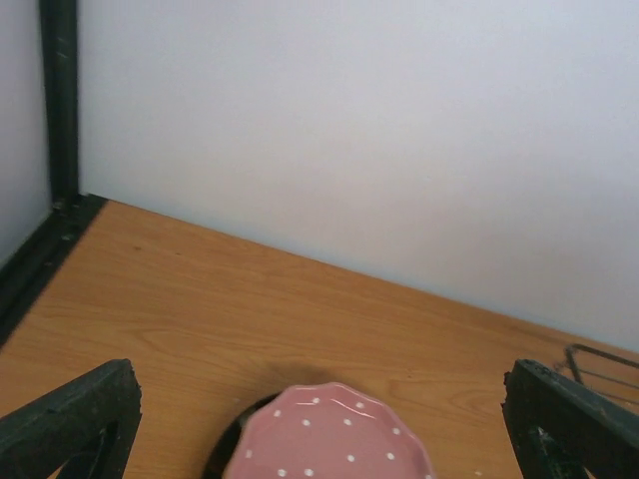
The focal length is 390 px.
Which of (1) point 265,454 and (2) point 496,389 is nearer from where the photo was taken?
(1) point 265,454

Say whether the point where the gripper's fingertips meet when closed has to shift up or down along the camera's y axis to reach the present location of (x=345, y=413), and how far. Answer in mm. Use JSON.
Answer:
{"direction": "down", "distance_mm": 141}

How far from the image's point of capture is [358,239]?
1.982 feet

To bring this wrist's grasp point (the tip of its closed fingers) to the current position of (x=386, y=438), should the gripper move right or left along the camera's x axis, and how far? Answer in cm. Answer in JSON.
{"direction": "right", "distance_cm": 6.9}

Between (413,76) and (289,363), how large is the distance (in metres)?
0.365

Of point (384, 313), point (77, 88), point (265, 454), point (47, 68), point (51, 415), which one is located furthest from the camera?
point (384, 313)

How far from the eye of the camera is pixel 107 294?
441mm

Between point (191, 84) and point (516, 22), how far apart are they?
0.361m

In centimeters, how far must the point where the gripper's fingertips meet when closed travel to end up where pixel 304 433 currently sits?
30.8

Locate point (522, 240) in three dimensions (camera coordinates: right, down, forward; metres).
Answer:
(0.322, 0.000, 0.605)

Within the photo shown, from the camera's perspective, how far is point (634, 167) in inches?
20.40

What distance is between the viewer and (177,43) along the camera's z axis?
0.421 m

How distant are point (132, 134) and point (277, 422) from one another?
0.385 m

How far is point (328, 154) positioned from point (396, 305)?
0.266 meters

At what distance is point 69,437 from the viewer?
0.070 metres

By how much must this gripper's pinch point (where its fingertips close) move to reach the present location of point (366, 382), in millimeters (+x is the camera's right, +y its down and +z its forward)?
(62, 143, 394)

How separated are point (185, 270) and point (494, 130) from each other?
1.419ft

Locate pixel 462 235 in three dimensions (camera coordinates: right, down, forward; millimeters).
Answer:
(225, -9, 598)

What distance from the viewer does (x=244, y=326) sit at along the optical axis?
48.2cm

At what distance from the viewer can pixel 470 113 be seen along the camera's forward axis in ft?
1.542

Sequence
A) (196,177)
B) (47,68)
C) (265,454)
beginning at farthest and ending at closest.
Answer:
(196,177) → (47,68) → (265,454)

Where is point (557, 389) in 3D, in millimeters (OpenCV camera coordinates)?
(46, 28, 74)

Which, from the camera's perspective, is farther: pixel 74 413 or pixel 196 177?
pixel 196 177

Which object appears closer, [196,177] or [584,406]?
[584,406]

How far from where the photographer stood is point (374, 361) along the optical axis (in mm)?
519

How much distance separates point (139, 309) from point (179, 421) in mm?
137

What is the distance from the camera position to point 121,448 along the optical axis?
0.285 feet
